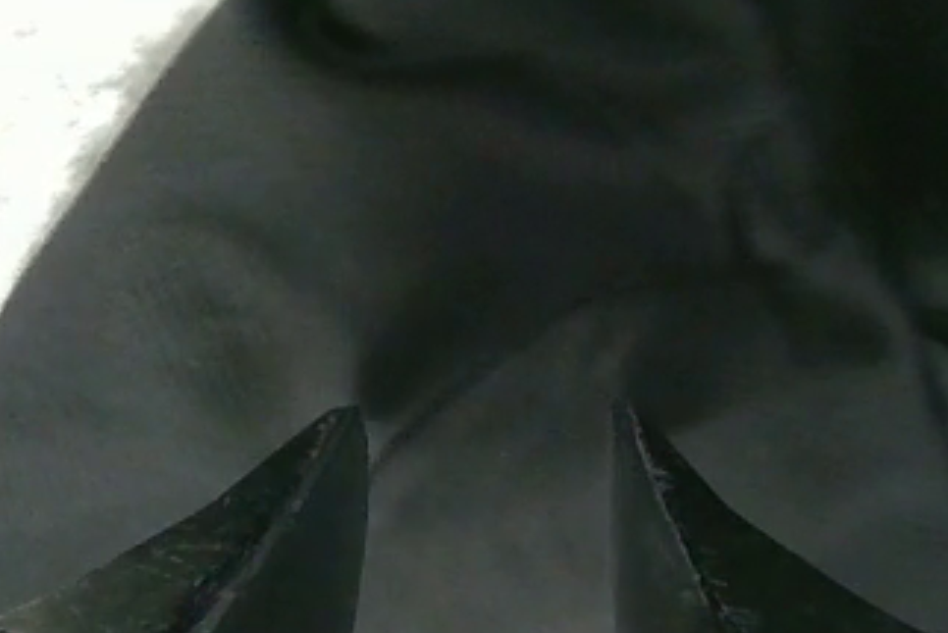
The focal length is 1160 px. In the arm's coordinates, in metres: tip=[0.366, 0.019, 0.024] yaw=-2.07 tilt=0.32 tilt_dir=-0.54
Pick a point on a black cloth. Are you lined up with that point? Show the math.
Black cloth: pixel (649, 83)
Where the gripper would land: (486, 378)
Error right in the picture ≈ 0.020 m
Error up in the picture ≈ 0.043 m
Picture right, in the arm's axes = (cos(yaw), sin(yaw)) = (cos(-2.07), sin(-2.07)) = (-0.479, -0.878)
Picture up, in the arm's axes = (-sin(yaw), cos(yaw)) = (0.878, -0.479)
Move = error right * picture right + error up * picture up = 0.020 * (-0.479, -0.878) + 0.043 * (0.878, -0.479) = (0.028, -0.038) m
Target = tip + move = (0.366, 0.019) + (0.028, -0.038) = (0.394, -0.019) m
Distance to move = sqrt(0.028^2 + (-0.038)^2) = 0.047 m
Lined up (within 0.02 m)? 0.047 >= 0.02, so no
